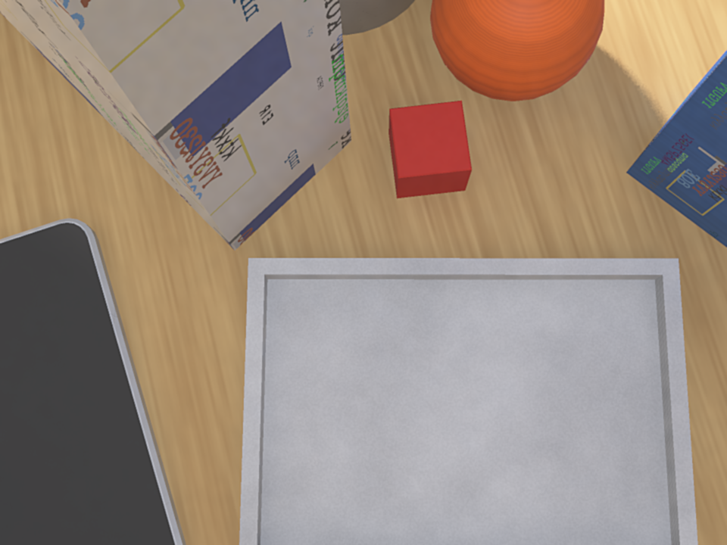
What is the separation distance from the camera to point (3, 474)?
1.002 ft

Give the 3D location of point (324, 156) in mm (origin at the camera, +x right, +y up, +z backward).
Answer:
(-14, 42, -324)

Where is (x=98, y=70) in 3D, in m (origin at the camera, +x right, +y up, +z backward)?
(-0.057, 0.044, -0.194)

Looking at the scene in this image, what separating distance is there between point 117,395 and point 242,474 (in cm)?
5.2

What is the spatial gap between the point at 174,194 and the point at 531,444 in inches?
6.21

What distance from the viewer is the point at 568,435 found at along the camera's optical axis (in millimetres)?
310

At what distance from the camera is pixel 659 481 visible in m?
0.306

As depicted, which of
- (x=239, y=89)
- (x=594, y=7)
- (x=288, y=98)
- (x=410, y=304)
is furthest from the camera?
(x=410, y=304)

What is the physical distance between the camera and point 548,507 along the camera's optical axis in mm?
305

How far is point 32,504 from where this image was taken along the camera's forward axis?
0.303 m

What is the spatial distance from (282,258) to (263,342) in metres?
0.030

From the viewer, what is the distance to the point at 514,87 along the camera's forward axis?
30.5 cm

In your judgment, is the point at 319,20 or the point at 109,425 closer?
the point at 319,20

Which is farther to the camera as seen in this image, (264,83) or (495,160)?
(495,160)

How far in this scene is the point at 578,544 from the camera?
0.303 m

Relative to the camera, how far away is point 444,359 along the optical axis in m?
0.316

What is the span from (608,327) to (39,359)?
201 mm
